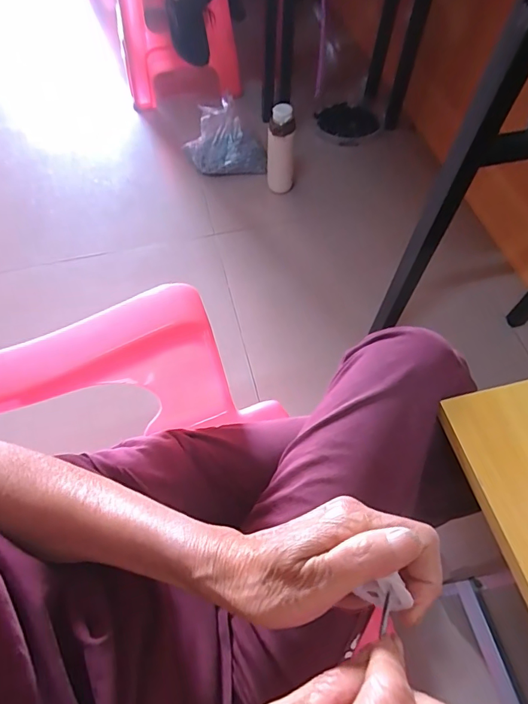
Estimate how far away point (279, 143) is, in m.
1.07
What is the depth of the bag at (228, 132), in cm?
117.3
